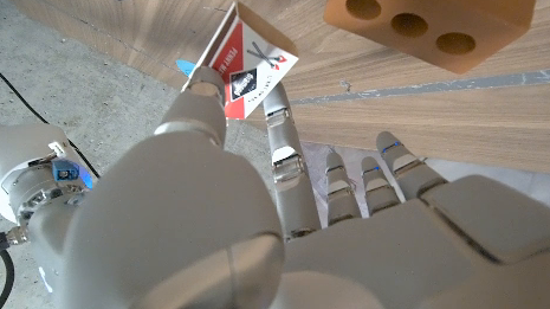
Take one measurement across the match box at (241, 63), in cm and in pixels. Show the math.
True size ≈ 3.7 cm
Endpoints: (212, 38), (272, 91)
Size in the image = sqrt((272 - 212)^2 + (91 - 38)^2) = 80 px
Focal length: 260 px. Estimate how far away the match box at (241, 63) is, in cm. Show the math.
Depth = focal length * true size / size in the image = 260 * 3.7 / 80 = 12.0 cm
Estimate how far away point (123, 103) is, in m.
0.747
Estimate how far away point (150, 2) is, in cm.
32.9
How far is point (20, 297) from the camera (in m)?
0.674
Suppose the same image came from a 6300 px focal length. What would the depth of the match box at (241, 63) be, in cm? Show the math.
Depth = focal length * true size / size in the image = 6300 * 3.7 / 80 = 291.4 cm
